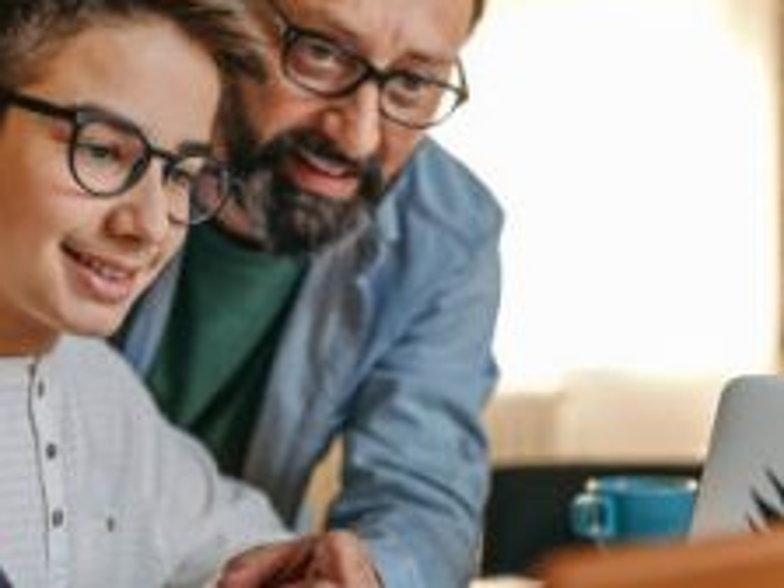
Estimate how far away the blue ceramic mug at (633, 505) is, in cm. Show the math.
Edge pixels: (569, 511), (694, 510)
Actual size ≈ 11.3 cm
Size in pixels = √((694 - 569)² + (511 - 510)²) = 125 px
Focal length ≈ 1660 px
Depth = focal length × actual size / size in pixels = 1660 × 11.3 / 125 = 150.1 cm
